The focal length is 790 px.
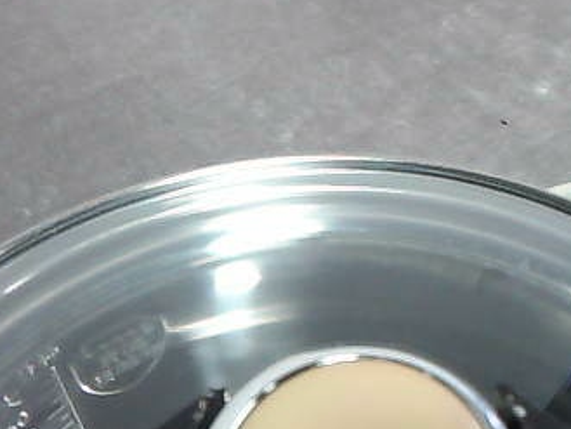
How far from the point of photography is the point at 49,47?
49.5 centimetres

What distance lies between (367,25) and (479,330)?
32.8 cm

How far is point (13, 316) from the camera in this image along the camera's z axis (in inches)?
8.09

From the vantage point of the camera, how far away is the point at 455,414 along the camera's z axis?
0.116 m

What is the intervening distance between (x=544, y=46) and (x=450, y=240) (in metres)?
0.310

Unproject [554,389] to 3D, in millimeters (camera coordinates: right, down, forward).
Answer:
(68, 45, 193)

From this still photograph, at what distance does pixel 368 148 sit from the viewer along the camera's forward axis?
427mm

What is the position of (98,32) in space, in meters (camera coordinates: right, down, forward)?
(-0.114, -0.111, 0.504)

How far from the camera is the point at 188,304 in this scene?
0.217 m

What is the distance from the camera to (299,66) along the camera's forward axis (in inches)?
18.73

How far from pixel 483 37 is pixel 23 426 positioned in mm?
383

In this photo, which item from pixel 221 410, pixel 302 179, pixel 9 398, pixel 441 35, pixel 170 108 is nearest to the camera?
pixel 221 410

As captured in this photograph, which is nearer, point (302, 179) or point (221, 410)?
point (221, 410)

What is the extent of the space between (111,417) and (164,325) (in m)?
0.027

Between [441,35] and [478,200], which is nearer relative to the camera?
[478,200]

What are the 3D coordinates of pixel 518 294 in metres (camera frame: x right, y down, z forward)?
(0.063, 0.022, 0.209)

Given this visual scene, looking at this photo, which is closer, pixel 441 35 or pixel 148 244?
pixel 148 244

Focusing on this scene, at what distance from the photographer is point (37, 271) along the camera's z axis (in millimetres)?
211

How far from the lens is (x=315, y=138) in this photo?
43.4 centimetres

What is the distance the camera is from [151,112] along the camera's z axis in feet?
1.486

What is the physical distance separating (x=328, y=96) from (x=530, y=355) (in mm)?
279

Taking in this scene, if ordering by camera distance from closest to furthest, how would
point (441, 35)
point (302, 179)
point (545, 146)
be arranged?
1. point (302, 179)
2. point (545, 146)
3. point (441, 35)

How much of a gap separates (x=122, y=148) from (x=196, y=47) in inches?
3.69
